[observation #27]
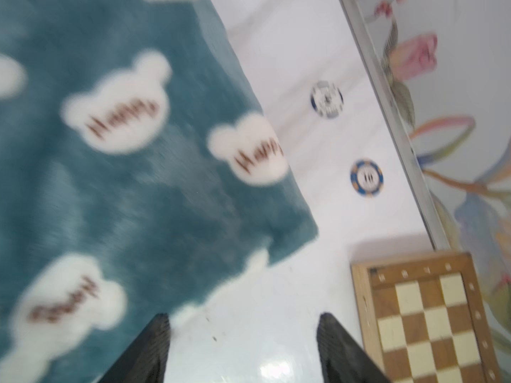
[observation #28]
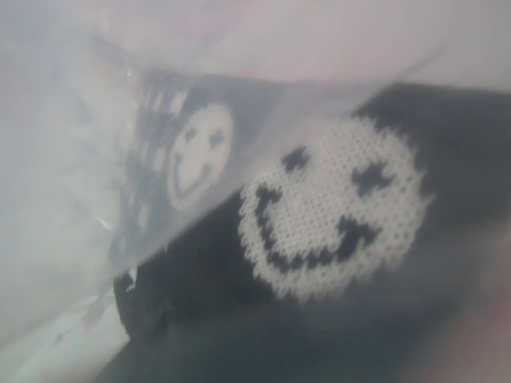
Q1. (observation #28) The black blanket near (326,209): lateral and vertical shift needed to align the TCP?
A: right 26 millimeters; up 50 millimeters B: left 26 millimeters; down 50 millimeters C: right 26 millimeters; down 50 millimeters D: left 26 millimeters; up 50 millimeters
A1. A

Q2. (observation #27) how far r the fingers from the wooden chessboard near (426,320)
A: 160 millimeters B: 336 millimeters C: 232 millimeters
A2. C

